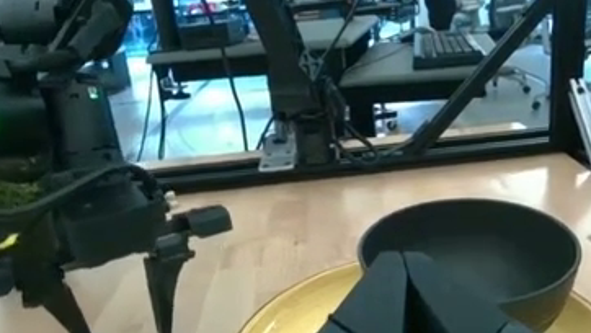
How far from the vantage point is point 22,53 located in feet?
1.18

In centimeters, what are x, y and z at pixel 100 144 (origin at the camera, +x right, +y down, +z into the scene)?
(-13.0, -1.4, 37.4)

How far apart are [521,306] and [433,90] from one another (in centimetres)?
81.8

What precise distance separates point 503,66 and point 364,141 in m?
0.23

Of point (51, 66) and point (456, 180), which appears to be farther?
point (456, 180)

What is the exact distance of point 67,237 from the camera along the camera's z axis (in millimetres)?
350

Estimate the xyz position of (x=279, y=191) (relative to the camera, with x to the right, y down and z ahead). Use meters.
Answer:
(-0.019, 0.035, 0.725)

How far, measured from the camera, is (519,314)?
0.960ft

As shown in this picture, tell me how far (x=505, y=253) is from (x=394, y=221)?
8.9 centimetres

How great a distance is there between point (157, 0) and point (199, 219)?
0.93m

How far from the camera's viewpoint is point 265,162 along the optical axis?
0.79 m

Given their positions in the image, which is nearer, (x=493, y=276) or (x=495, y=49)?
(x=493, y=276)

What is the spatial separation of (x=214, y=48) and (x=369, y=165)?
1.909 ft

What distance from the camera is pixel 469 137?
0.79 metres

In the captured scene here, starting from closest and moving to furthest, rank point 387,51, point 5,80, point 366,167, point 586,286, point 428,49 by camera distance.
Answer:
point 5,80
point 586,286
point 366,167
point 428,49
point 387,51

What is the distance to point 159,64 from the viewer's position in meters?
1.21

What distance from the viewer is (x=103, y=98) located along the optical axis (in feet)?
1.26

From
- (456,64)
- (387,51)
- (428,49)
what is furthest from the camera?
(387,51)

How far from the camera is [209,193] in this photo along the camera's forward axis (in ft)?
2.48

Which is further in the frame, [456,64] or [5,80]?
[456,64]

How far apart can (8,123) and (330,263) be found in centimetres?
30.3

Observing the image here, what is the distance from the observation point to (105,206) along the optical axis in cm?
34.2

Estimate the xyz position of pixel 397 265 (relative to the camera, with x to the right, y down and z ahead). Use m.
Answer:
(0.019, 0.018, 0.096)
